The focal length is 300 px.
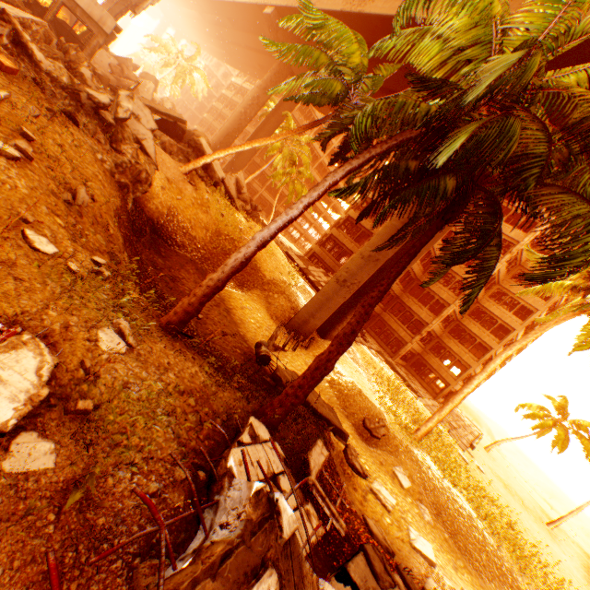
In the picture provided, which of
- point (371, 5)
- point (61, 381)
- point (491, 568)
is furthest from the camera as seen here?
point (371, 5)

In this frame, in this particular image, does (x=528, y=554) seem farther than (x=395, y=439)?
Yes

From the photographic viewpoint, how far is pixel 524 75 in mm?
5461

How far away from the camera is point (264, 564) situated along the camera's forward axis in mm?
2520

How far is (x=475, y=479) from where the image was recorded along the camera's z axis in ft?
61.8

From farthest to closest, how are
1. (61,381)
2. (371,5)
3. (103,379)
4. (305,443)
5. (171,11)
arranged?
(171,11), (371,5), (305,443), (103,379), (61,381)

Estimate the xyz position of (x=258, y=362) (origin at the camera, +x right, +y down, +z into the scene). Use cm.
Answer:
(-135, 251, 1092)

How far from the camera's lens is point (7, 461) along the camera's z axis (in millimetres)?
2574

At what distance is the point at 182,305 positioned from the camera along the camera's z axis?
645cm

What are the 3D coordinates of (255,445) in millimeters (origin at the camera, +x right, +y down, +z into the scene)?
(-650, 2501, 4895)

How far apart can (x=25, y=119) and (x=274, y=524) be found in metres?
9.46

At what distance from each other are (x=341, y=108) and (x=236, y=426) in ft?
37.2

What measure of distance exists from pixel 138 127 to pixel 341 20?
17.6m

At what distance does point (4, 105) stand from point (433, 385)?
56.8m

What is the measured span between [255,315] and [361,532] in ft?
36.1

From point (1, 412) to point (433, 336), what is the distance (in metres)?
38.0

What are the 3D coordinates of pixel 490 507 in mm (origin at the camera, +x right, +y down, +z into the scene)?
(11206, 12155, 16875)

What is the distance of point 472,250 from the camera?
20.9ft

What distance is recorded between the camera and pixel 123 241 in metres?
8.44

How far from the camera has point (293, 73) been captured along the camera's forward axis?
101 ft

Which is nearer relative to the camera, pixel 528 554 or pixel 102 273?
pixel 102 273

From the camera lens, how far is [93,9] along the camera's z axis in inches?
522
